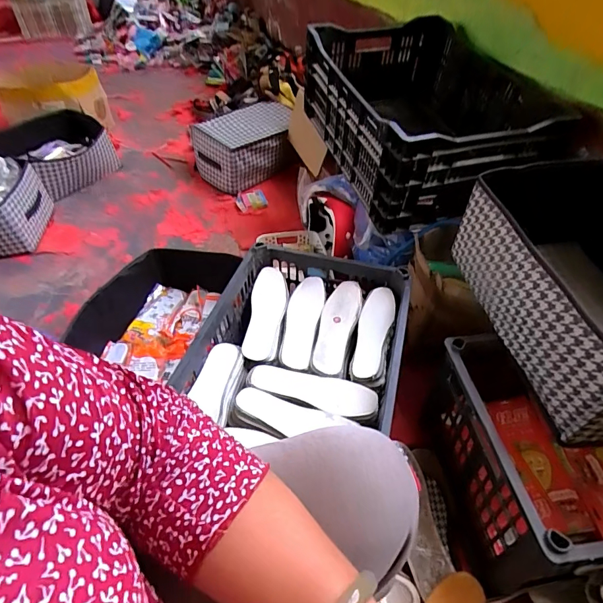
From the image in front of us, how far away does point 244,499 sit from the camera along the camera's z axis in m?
0.297

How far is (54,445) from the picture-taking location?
220mm

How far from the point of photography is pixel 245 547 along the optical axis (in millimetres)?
275

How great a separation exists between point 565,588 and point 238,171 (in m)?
1.483

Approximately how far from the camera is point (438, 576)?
66.9 centimetres

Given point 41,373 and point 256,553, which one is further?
point 256,553

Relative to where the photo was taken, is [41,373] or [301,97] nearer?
[41,373]

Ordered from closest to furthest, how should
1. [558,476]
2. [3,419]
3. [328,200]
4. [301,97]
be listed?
[3,419] → [558,476] → [328,200] → [301,97]

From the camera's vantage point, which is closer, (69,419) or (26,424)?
(26,424)

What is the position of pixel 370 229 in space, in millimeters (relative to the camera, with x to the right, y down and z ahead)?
(173, -179, 1030)

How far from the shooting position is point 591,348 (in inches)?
19.93

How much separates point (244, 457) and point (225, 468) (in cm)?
2.1

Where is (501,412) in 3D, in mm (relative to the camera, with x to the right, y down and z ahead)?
(400, 222, 826)

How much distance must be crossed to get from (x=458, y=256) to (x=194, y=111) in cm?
211.8

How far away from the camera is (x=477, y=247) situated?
2.373ft

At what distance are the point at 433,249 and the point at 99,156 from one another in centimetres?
151.2

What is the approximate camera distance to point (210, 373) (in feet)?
2.366

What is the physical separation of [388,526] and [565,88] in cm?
100.6

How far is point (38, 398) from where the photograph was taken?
0.700ft

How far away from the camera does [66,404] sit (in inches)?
9.06

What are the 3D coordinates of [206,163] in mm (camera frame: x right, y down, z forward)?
(-379, -551, 1641)

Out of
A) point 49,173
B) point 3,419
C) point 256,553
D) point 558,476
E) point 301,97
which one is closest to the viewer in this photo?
point 3,419

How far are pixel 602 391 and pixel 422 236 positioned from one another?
0.500 meters
